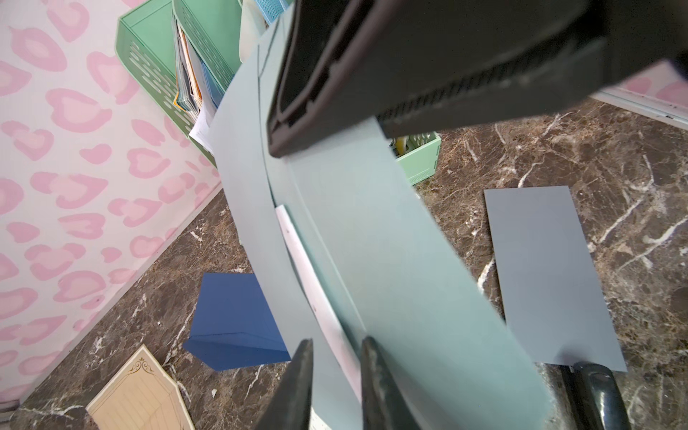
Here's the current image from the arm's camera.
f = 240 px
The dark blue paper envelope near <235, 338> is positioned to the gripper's left.
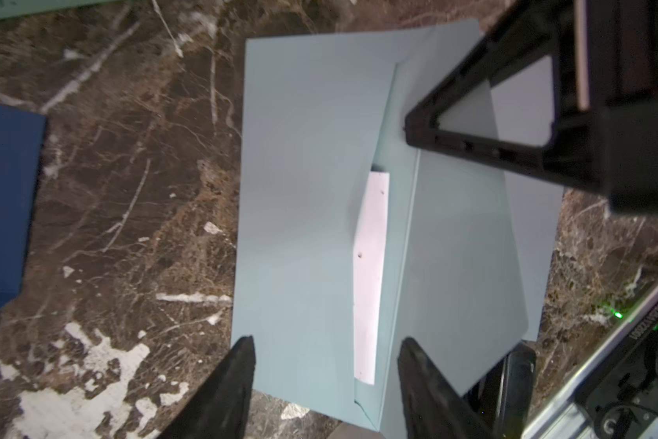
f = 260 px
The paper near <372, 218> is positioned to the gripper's right.
